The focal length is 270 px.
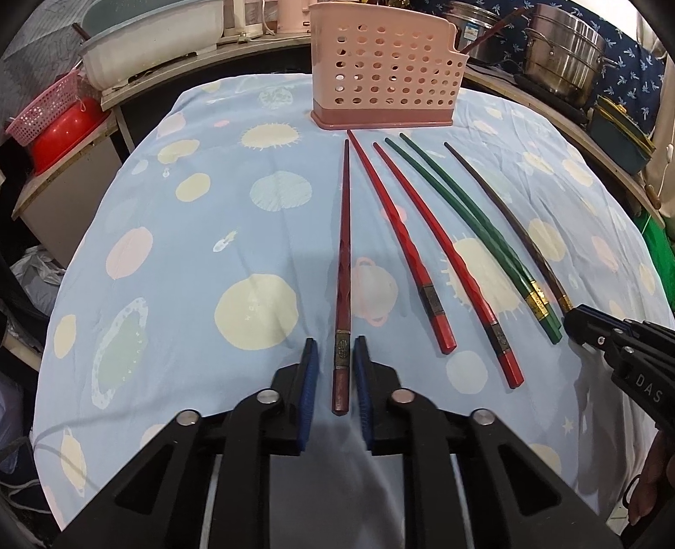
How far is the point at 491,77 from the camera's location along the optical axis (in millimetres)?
543

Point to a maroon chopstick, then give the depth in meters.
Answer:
(343, 272), 0.156 meters

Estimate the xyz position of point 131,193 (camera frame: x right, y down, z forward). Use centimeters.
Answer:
(-20.3, -8.1, 19.8)

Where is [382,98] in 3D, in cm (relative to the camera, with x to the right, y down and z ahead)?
(4.9, -19.1, 24.4)

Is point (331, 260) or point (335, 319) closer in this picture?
point (335, 319)

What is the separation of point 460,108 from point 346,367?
16.35 inches

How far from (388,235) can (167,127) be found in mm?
342

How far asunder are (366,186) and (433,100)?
0.178 m

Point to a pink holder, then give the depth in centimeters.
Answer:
[384,66], 21.2 centimeters

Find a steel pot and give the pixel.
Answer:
(565, 50)

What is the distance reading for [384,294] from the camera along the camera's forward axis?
148 mm

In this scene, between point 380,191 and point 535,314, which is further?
point 380,191

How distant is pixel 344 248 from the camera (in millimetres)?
166

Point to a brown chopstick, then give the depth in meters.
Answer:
(514,223), 0.191 meters

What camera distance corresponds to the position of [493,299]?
14.8cm

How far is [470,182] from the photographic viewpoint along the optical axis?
0.219 meters

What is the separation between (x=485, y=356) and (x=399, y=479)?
79 mm

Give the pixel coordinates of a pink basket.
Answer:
[46,110]

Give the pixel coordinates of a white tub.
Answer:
[151,40]

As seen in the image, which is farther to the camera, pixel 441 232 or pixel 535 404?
pixel 441 232

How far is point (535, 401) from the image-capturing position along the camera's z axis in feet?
0.357

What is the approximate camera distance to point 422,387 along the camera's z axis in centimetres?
11.7

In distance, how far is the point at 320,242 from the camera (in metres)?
0.169
